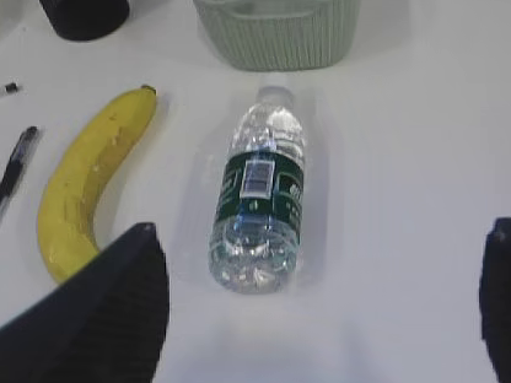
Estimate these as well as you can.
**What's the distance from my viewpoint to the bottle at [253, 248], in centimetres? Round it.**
I'd say 39 cm.

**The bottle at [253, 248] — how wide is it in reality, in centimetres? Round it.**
Approximately 6 cm.

